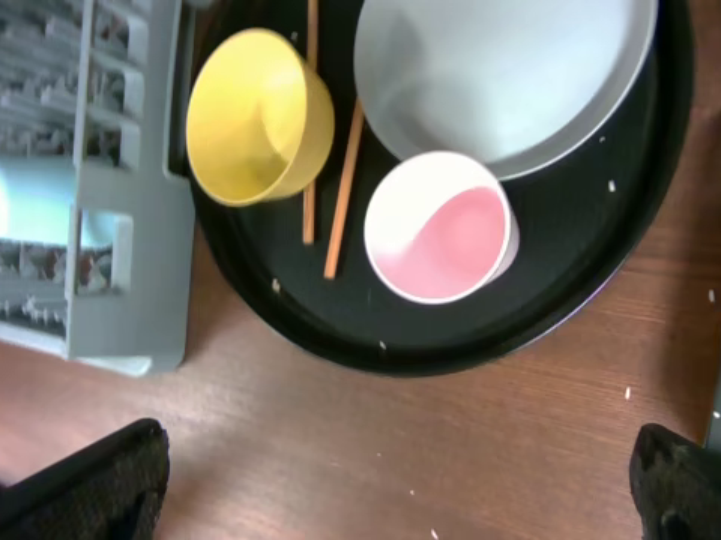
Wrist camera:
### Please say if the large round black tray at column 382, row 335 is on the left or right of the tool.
Left.

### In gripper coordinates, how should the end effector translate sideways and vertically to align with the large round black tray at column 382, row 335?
0.01 m to the left; 0.12 m down.

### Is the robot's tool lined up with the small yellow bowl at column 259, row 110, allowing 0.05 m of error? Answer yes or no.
No.

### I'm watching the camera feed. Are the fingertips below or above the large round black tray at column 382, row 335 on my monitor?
Below.

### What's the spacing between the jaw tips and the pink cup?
0.20 m.

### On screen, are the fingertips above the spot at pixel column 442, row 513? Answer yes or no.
Yes.

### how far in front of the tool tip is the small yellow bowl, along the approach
0.34 m.

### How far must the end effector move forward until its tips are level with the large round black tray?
0.23 m.

